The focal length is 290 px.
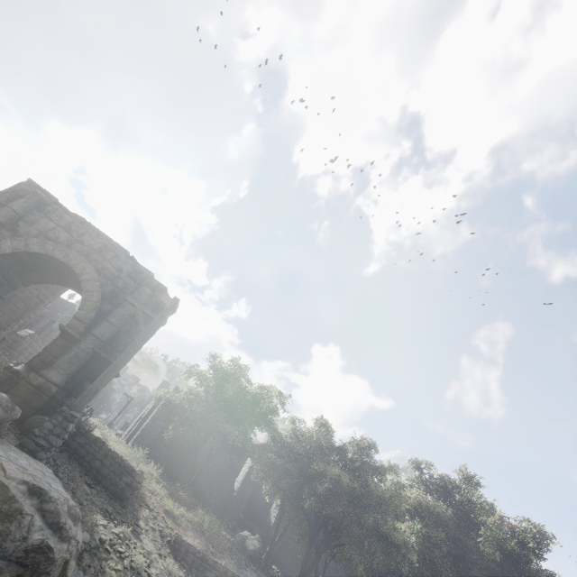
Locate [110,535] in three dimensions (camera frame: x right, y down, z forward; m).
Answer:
(-4.49, 6.22, 7.27)

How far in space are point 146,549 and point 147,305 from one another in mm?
7752

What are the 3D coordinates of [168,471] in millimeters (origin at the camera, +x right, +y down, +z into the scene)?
(-9889, 15074, 23703)

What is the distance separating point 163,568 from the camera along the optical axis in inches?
306

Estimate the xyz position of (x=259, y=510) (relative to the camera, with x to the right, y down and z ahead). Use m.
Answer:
(-3.11, 23.57, 30.59)

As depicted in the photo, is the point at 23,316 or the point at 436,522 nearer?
the point at 23,316

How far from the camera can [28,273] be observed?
11820 millimetres

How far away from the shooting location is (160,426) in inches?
953

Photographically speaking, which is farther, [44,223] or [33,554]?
[44,223]

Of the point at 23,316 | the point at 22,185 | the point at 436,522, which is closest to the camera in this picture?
the point at 22,185

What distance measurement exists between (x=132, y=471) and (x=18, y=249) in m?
8.87

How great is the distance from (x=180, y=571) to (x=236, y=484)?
20.6 metres

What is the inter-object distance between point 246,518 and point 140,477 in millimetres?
26752

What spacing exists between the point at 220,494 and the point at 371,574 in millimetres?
13028

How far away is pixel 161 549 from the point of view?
8.62 m

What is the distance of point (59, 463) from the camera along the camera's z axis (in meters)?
8.30

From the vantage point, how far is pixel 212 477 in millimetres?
25172

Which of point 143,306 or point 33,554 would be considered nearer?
point 33,554

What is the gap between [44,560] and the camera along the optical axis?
4527 mm

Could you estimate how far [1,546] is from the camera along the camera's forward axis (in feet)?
13.9

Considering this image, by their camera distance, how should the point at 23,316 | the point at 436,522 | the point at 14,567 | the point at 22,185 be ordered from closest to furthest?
the point at 14,567
the point at 22,185
the point at 23,316
the point at 436,522

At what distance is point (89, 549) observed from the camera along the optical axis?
21.1 ft

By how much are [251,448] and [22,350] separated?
20083 mm
